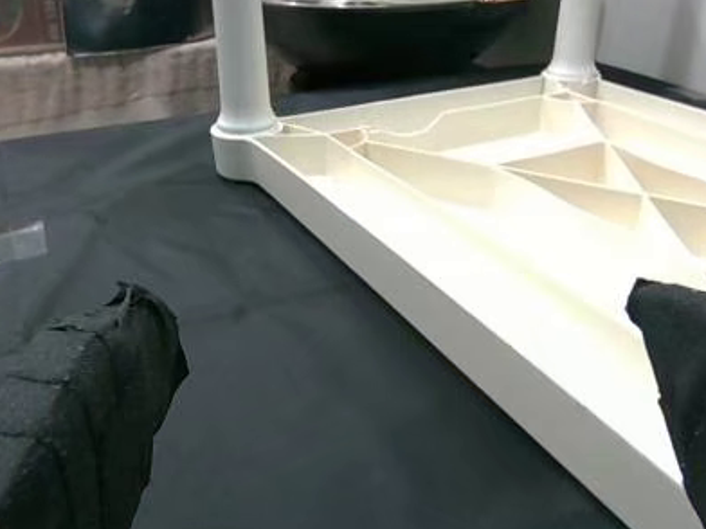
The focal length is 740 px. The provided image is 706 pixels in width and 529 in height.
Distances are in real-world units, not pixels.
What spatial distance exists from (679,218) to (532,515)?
20.9cm

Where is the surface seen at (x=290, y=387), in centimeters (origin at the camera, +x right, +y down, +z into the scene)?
(-2.7, 5.2, 31.3)

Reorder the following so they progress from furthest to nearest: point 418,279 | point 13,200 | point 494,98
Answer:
point 494,98, point 13,200, point 418,279

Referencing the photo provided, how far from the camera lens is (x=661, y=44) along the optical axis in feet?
2.497

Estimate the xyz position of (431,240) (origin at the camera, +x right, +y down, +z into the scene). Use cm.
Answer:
(4.2, -1.3, 39.3)

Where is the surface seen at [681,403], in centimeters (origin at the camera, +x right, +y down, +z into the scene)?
(4.1, 1.8, 9.2)

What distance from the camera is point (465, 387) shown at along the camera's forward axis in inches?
12.39

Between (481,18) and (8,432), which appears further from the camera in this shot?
(481,18)

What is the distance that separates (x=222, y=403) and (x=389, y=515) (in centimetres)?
8.9

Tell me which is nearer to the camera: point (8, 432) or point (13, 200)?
point (8, 432)

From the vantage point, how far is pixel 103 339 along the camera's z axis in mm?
84

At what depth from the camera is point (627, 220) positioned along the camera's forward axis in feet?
1.318

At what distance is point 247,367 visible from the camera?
32.6 centimetres

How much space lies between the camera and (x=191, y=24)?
3.259ft

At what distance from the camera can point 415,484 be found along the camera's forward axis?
0.265 metres

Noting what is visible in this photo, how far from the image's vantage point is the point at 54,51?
93.8 centimetres

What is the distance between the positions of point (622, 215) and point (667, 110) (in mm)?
224

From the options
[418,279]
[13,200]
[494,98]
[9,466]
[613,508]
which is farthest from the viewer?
[494,98]

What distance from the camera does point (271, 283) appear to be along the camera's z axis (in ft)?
1.288

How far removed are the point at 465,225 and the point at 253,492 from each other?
19.4 cm

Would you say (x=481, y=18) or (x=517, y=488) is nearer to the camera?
(x=517, y=488)

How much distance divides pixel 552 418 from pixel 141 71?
83.9 centimetres

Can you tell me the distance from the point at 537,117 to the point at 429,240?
261 mm
